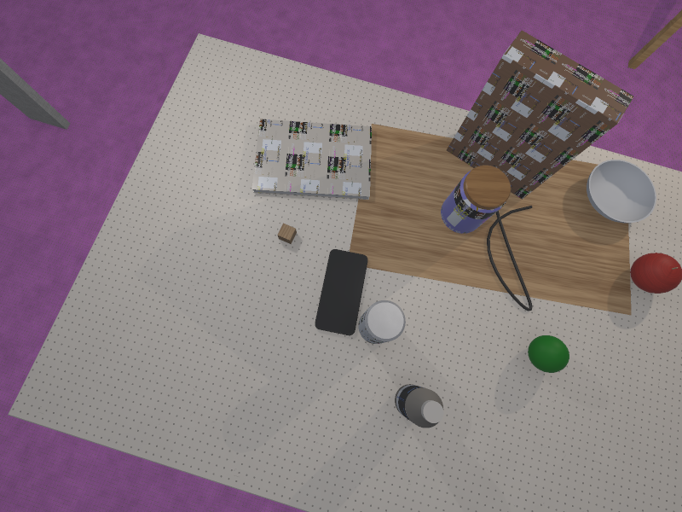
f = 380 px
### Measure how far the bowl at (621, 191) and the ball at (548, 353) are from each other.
423 millimetres

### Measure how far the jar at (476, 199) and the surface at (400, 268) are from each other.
198 millimetres

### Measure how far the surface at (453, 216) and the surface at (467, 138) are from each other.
165 millimetres

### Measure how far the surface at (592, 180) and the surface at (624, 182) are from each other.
76 millimetres

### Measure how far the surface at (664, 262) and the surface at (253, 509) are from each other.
1330 millimetres

